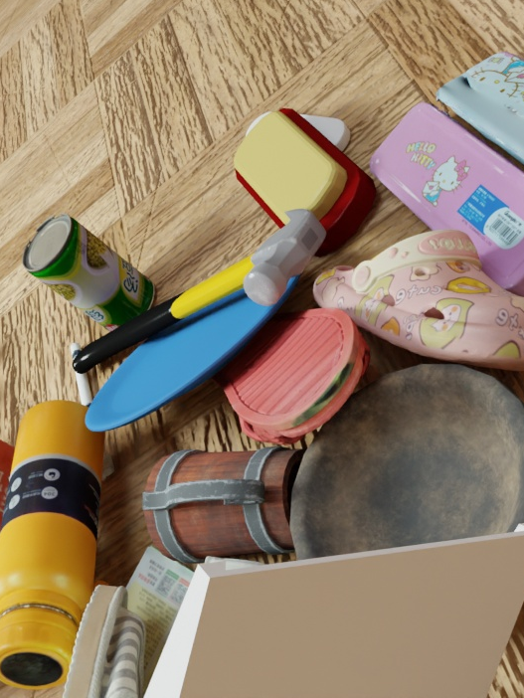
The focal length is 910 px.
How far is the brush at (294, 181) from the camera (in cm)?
80.7
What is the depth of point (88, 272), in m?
0.850
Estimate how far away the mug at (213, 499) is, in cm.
62.8
